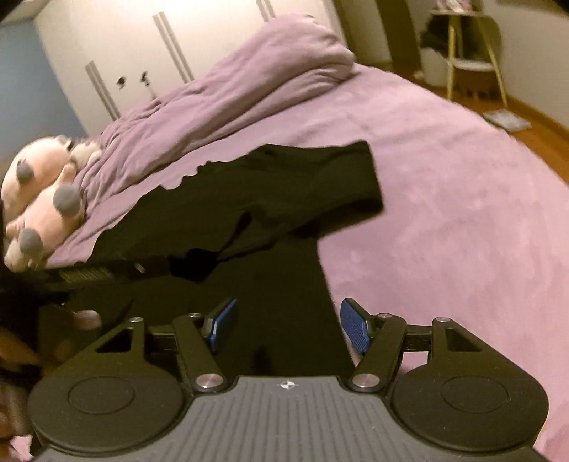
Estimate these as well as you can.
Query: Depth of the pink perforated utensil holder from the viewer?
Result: I can't answer that: there isn't a pink perforated utensil holder in the photo.
